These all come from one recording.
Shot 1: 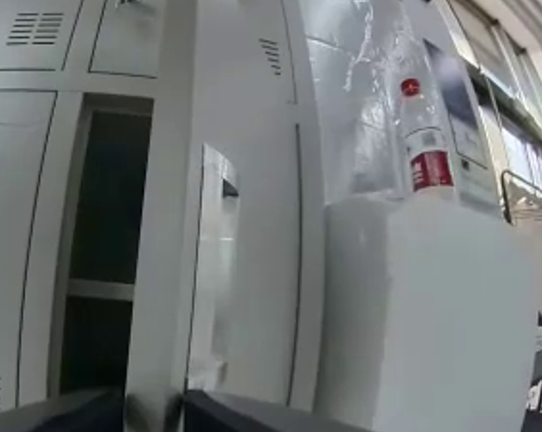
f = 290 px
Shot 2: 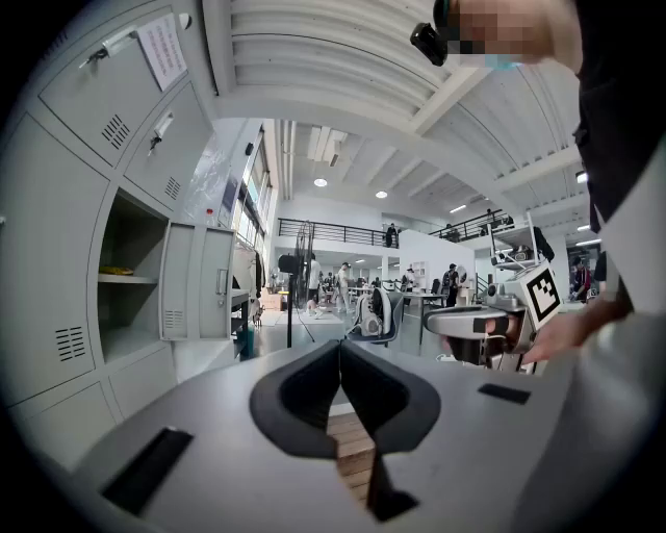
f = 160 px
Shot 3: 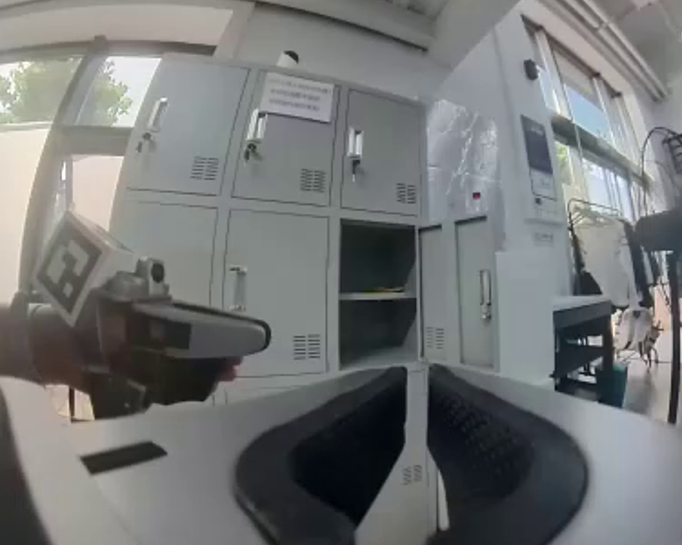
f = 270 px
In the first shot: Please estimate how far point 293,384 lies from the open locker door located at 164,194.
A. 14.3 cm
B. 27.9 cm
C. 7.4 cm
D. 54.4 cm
B
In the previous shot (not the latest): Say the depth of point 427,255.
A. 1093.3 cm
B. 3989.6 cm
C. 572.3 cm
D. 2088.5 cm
C
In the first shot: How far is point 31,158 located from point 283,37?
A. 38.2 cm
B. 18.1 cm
A
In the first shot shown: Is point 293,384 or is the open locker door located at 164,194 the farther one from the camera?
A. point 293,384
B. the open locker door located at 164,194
A
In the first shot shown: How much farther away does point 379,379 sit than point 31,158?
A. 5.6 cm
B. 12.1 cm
B
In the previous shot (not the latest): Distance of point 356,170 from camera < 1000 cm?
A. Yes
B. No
A
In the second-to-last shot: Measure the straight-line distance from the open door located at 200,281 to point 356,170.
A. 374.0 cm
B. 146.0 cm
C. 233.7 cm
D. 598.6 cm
D
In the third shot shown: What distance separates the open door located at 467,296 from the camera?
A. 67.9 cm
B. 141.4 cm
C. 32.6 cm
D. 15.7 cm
A
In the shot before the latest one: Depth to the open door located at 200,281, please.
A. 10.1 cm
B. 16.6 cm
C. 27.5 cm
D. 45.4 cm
D
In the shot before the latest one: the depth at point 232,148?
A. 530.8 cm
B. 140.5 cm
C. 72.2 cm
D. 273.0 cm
B
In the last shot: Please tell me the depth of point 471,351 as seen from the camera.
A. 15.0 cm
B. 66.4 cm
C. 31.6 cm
B
